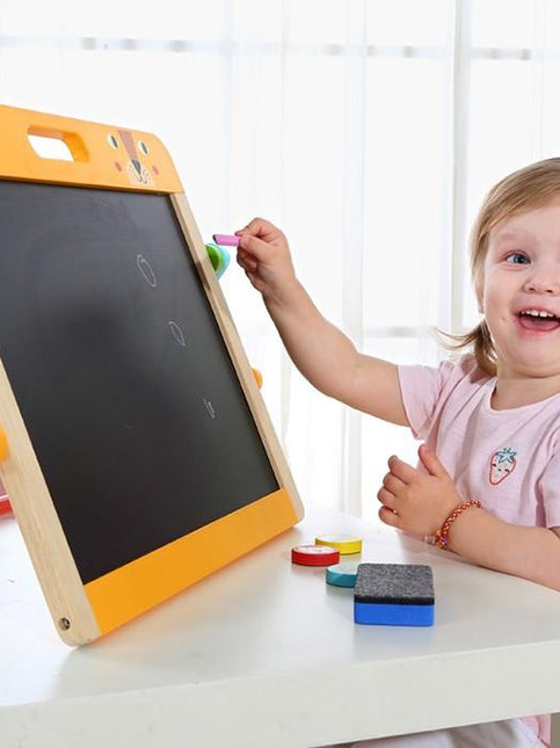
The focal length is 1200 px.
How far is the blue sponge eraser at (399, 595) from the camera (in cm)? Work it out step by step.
Opposite edges: (353, 595), (434, 595)
Actual size ≈ 4.9 cm
Apparent size = 434 - 353 = 81 px
Depth = focal length * actual size / apparent size = 1200 * 4.9 / 81 = 72.6 cm
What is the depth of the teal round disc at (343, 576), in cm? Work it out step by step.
Opposite edges: (325, 575), (357, 575)
Actual size ≈ 2.1 cm
Apparent size = 357 - 325 = 32 px
Depth = focal length * actual size / apparent size = 1200 * 2.1 / 32 = 78.8 cm
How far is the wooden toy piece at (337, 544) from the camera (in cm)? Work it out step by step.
Opposite edges: (314, 543), (362, 545)
Actual size ≈ 3.7 cm
Apparent size = sqrt((362 - 314)^2 + (545 - 543)^2) = 48 px
Depth = focal length * actual size / apparent size = 1200 * 3.7 / 48 = 92.5 cm
